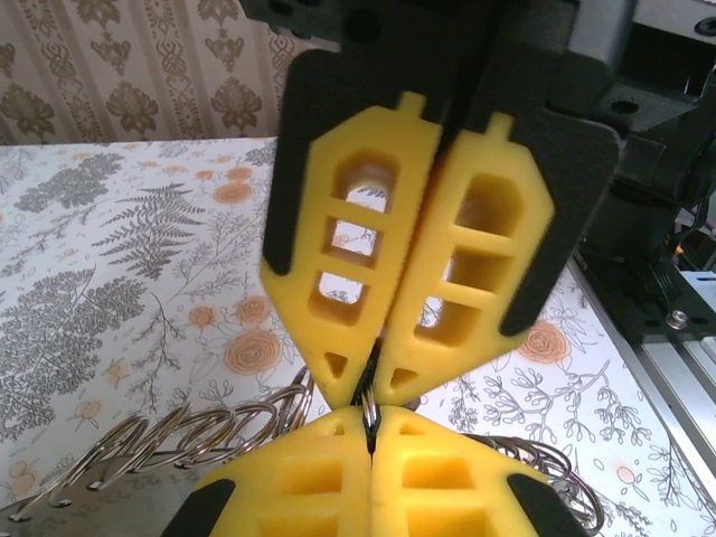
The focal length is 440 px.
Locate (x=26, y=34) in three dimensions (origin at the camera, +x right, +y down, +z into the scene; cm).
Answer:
(-40.8, -28.6, 52.6)

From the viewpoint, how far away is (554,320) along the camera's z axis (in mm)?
324

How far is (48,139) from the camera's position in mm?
615

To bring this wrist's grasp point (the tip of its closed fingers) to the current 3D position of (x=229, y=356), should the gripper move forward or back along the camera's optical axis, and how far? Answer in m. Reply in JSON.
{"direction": "forward", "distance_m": 0.209}

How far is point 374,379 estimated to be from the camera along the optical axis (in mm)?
89

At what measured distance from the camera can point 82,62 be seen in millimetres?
549

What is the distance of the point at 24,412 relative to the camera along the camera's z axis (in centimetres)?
27.1

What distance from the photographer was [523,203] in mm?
73

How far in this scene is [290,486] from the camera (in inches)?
2.85

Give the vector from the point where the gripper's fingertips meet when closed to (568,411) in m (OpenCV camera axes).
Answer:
(0.126, 0.054, 0.174)

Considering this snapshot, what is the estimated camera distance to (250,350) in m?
0.306

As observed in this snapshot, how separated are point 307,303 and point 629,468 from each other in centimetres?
24.8

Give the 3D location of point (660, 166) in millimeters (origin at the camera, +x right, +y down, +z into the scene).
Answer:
(196, -67, 282)

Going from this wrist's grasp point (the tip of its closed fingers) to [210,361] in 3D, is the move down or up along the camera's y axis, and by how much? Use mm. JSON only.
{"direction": "down", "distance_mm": 29}

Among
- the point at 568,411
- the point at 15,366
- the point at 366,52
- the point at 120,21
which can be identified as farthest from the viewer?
the point at 120,21

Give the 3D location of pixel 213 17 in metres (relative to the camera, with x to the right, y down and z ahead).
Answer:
(-0.179, -0.304, 0.521)

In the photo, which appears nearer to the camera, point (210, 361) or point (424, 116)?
point (424, 116)

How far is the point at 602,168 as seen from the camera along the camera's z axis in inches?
2.75

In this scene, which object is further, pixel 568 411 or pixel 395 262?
pixel 568 411

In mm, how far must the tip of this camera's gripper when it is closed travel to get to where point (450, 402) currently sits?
194

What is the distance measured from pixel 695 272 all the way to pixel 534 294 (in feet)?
1.248

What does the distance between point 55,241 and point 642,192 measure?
49.9 centimetres

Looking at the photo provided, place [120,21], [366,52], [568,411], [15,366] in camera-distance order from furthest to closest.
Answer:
[120,21]
[15,366]
[568,411]
[366,52]

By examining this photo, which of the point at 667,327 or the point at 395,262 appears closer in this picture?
the point at 395,262

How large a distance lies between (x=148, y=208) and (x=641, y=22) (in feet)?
1.483

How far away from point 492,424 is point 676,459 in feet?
0.334

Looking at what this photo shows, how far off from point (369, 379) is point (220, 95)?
0.588 m
